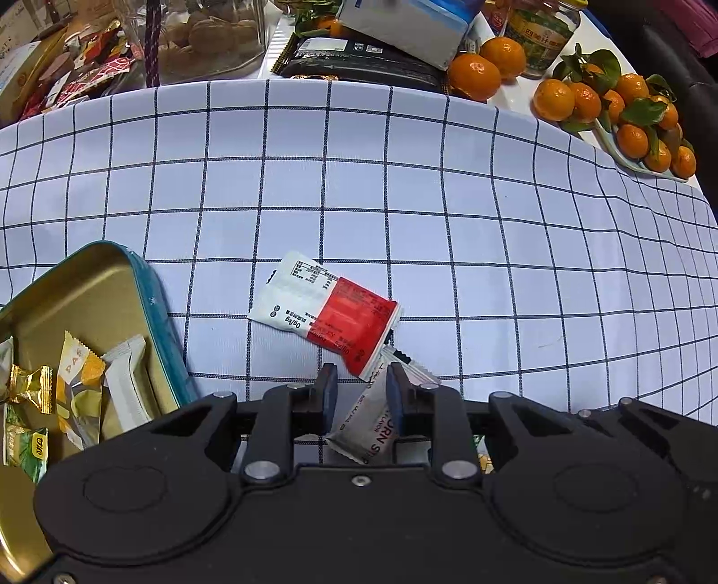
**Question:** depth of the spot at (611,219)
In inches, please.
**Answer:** 9.1 inches

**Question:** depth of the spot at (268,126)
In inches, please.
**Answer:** 7.9 inches

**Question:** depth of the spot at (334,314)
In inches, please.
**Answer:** 7.1 inches

